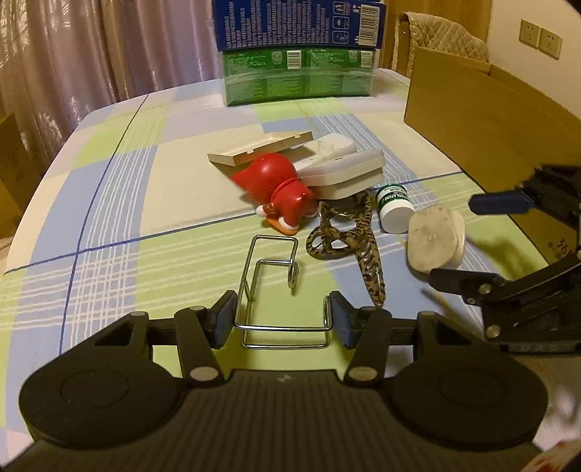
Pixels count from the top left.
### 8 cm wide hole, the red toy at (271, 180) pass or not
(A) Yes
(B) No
(A)

